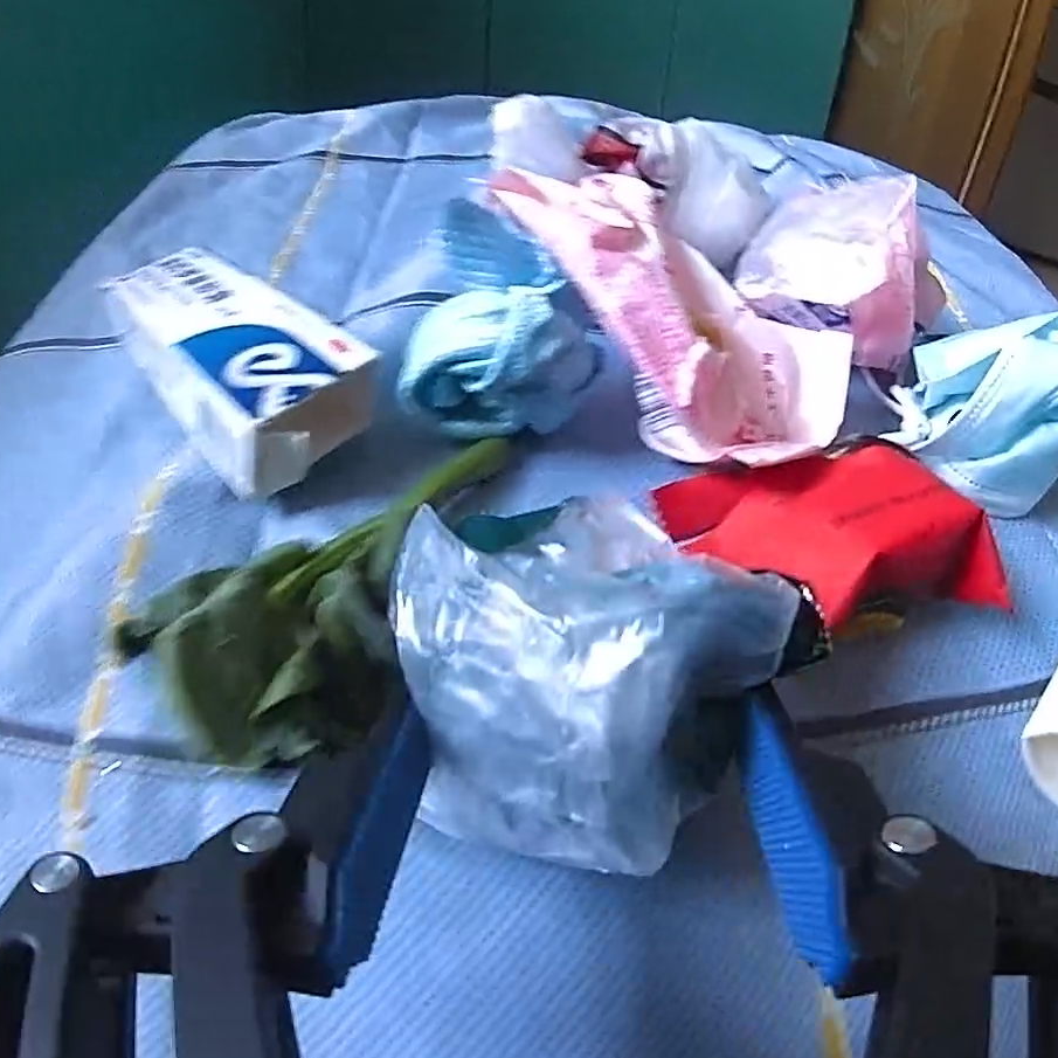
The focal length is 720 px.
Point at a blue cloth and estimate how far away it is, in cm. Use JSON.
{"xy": [495, 365], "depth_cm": 18.2}
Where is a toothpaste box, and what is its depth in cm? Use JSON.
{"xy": [255, 375], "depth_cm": 17.8}
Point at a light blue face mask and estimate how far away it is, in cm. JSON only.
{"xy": [1002, 407], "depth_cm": 18.0}
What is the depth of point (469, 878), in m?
0.128
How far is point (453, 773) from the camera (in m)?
0.110
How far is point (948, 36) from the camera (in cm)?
101.5
